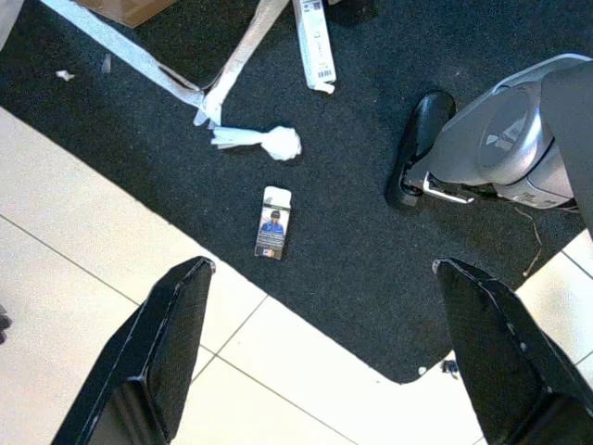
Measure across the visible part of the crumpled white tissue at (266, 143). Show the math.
Physical size ≈ 14.8 cm
Endpoints: (211, 143), (300, 143)
Size in pixels = 300 − 211 = 89 px
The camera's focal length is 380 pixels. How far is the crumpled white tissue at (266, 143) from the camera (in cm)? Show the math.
Distance = focal length × physical size / size in pixels = 380 × 14.8 / 89 = 63.2 cm
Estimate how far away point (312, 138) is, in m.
0.622
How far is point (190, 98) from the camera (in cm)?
59.9
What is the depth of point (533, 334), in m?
0.074
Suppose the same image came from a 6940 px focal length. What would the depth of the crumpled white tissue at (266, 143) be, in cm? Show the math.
Distance = focal length × physical size / size in pixels = 6940 × 14.8 / 89 = 1154.1 cm
